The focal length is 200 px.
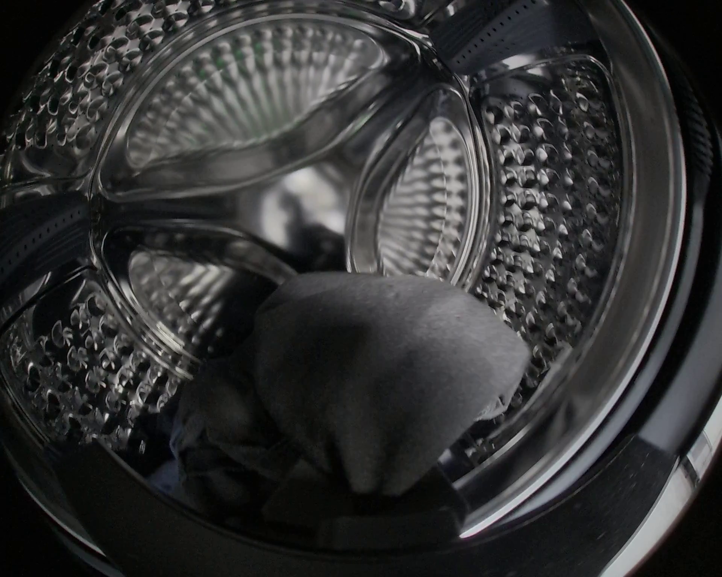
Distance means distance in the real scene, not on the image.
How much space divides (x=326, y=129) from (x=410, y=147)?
0.090 meters

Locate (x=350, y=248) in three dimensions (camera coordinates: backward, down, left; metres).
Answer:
(-0.180, -0.037, 0.010)

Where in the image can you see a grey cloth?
[384, 376]

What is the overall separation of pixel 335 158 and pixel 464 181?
18.4 centimetres

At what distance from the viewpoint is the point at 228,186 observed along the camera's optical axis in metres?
0.133

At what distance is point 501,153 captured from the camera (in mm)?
185

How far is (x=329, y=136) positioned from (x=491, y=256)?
0.258m

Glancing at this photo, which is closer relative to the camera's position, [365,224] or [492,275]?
[365,224]

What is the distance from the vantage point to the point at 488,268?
0.839 feet

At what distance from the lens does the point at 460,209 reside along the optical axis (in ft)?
0.801

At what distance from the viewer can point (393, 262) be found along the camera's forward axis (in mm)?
223

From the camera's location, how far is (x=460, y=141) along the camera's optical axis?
0.201 m

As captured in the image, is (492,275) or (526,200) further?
(492,275)

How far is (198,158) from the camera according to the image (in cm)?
11.9

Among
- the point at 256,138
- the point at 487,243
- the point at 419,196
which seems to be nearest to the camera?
the point at 256,138

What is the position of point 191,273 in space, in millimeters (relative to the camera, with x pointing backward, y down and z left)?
(-160, -15, 172)

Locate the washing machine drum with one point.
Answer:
[557,188]

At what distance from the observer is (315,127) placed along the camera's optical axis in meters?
0.135

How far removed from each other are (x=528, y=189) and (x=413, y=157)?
5.81 inches
